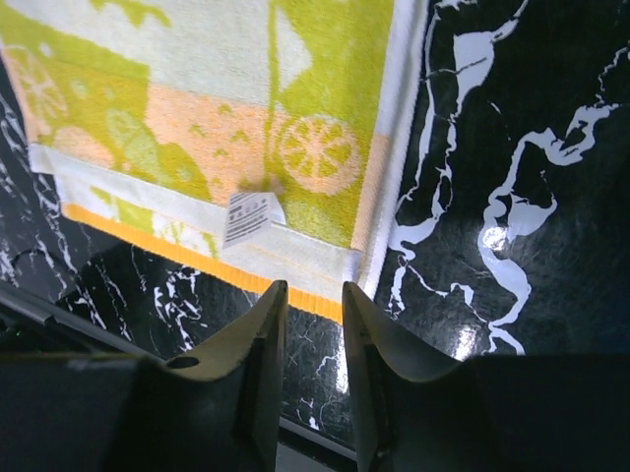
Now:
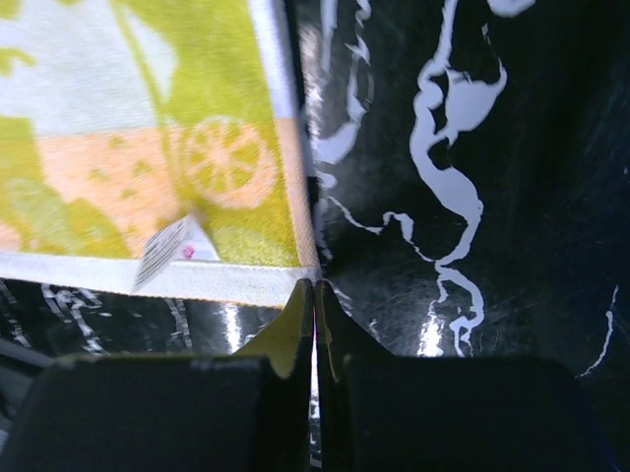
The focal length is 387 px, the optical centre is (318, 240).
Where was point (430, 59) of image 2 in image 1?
[499, 186]
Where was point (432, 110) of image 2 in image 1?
[497, 218]
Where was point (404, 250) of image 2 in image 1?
[463, 310]
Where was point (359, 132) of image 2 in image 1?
[438, 224]
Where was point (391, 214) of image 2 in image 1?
[456, 285]
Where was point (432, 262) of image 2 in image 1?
[486, 322]
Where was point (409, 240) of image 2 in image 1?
[469, 304]
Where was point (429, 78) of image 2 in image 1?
[497, 197]
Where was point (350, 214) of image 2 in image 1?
[423, 281]
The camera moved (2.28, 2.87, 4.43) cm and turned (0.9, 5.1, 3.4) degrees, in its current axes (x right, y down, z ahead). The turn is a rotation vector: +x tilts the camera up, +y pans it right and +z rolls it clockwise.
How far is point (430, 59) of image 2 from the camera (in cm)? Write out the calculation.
In image 1: (499, 186)
Lens distortion: small
Without the rotation = (499, 186) rotated by (-0.9, -5.1, -3.4) degrees = (455, 185)
Disparity in y = 185 - 59 = 126 px
Pixels from centre = 185 - 240 = -55 px
Depth = (focal length * move down - pixels from centre * move ahead) / disparity = (387 * 2.87 - (-55) * 4.43) / 126 = (1110.69 - (-243.65)) / 126 = 1354.34 / 126 = 10.7 cm
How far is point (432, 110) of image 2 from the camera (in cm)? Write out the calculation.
In image 1: (497, 218)
Lens distortion: small
Without the rotation = (497, 218) rotated by (-0.9, -5.1, -3.4) degrees = (455, 216)
Disparity in y = 216 - 110 = 106 px
Pixels from centre = 216 - 240 = -24 px
Depth = (focal length * move down - pixels from centre * move ahead) / disparity = (387 * 2.87 - (-24) * 4.43) / 106 = (1110.69 - (-106.32)) / 106 = 1217.01 / 106 = 11.5 cm
